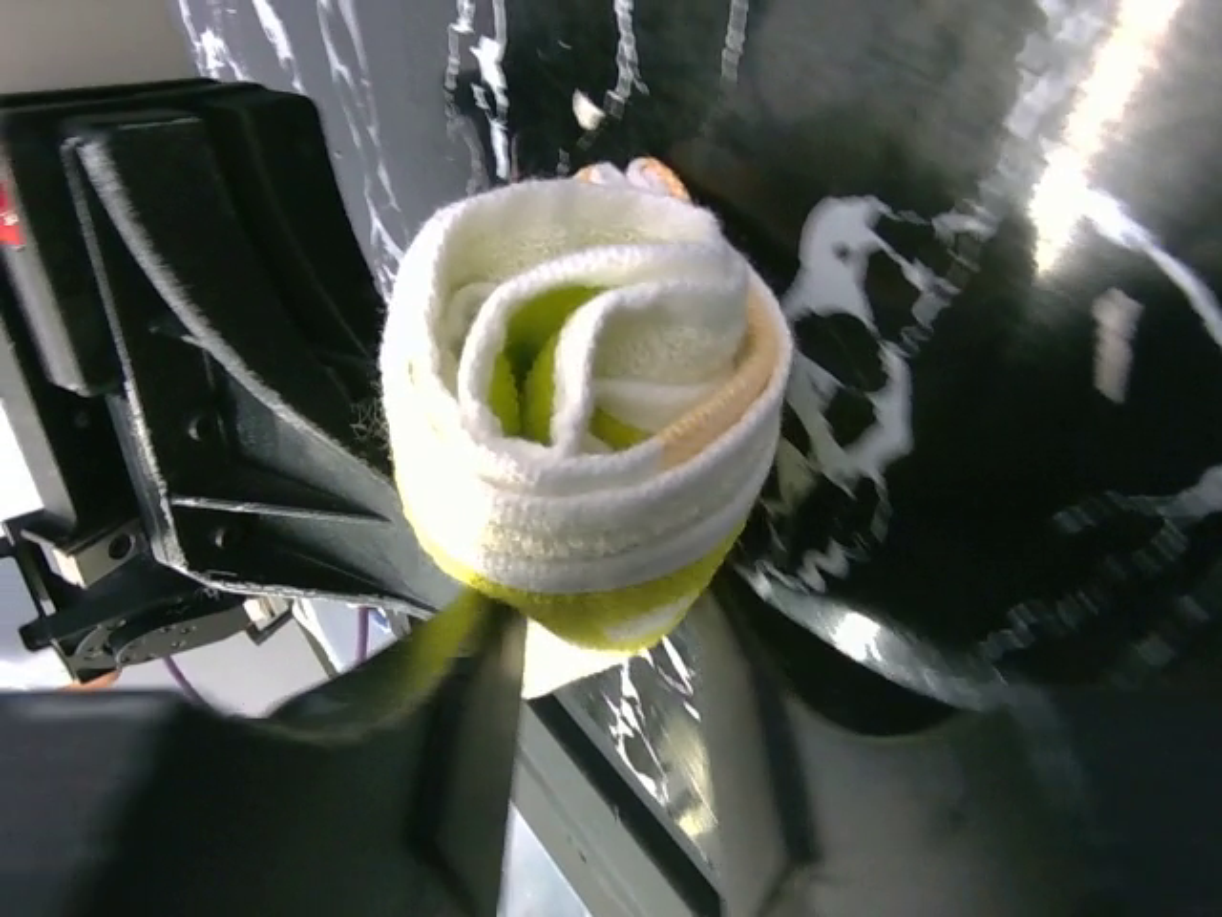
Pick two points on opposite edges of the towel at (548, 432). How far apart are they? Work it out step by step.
Real size: about 6.2 cm
Opposite edges: (460, 579), (688, 199)
Apparent size = sqrt((688 - 460)^2 + (579 - 199)^2) = 443 px
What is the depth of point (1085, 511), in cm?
8.8
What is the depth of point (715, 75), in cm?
10.5
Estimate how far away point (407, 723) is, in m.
0.067
